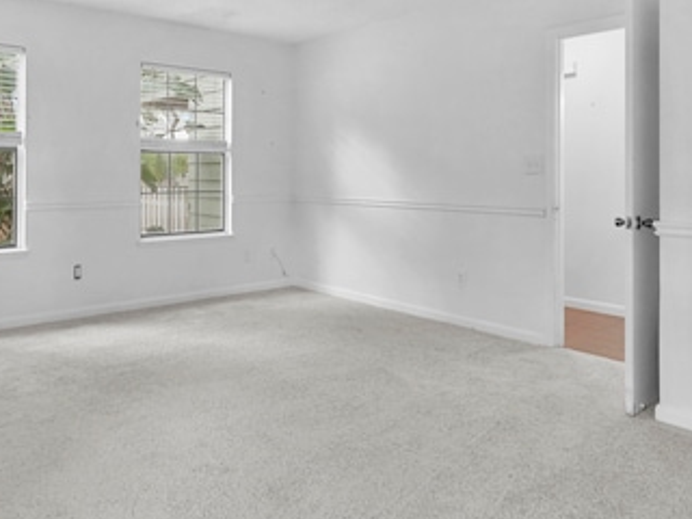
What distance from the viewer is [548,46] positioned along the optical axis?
428cm

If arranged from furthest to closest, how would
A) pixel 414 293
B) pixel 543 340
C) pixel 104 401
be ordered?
pixel 414 293
pixel 543 340
pixel 104 401

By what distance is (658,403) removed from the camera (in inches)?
131

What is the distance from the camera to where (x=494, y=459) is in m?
2.77

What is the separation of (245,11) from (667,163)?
327 cm

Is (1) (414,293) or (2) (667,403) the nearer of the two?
(2) (667,403)

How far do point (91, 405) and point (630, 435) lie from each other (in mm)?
2507

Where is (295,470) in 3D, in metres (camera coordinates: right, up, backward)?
(-0.21, -0.80, -2.58)

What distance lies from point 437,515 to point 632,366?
147 centimetres

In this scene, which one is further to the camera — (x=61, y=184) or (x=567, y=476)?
(x=61, y=184)

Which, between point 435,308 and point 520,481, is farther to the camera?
point 435,308

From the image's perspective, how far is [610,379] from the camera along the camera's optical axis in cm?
388

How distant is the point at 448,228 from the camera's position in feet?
16.6

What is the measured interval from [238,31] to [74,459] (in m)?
4.17

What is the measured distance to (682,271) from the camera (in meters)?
3.12

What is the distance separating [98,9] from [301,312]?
2973mm

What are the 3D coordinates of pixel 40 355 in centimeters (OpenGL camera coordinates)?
(-193, -59, -390)

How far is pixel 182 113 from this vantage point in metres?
5.47

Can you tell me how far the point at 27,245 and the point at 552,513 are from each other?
12.9 ft

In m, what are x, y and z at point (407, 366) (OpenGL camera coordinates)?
(0.35, -0.61, -3.97)

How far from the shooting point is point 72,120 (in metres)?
4.67

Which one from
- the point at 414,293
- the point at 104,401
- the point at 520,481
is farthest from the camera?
the point at 414,293

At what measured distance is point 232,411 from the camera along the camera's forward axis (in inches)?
124
